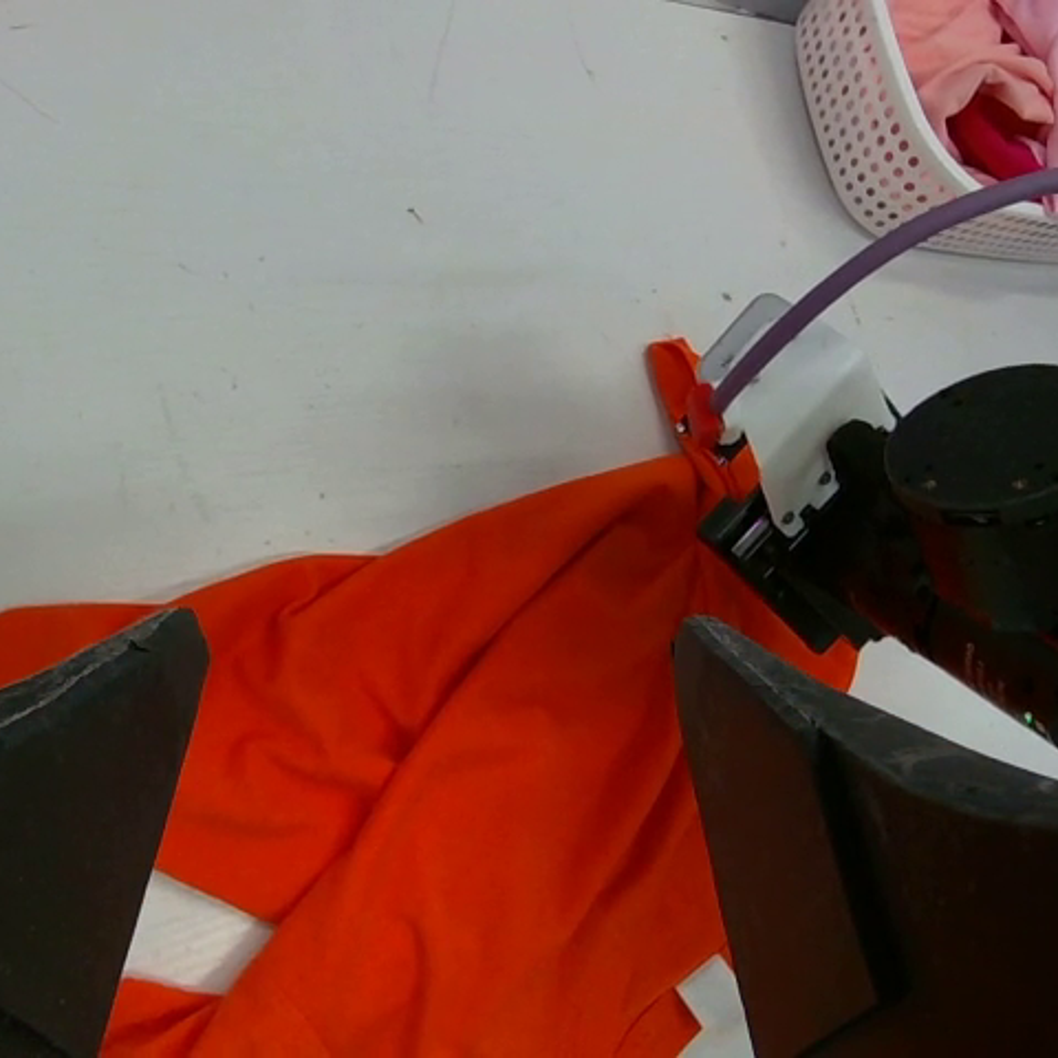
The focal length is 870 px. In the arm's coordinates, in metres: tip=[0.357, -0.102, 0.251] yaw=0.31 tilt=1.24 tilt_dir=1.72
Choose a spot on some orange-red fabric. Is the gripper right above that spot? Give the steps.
Orange-red fabric: pixel (439, 783)
Spot straight below the gripper: (216, 737)
Error right in the image ≈ 0.093 m
Error up in the image ≈ -0.016 m
Image right, in the arm's axes = (cos(yaw), sin(yaw)) = (cos(0.31), sin(0.31)) = (0.952, 0.305)
Image up, in the arm's axes = (-sin(yaw), cos(yaw)) = (-0.305, 0.952)
Move = error right · image right + error up · image up = 0.093 · (0.952, 0.305) + (-0.016) · (-0.305, 0.952) = (0.093, 0.013) m
New position = tip + move = (0.357, -0.102) + (0.093, 0.013) = (0.450, -0.089) m
Length of the move = √(0.093² + 0.013²) = 0.094 m
Lined up (within 0.02 m)? 0.094 ≥ 0.02, so no
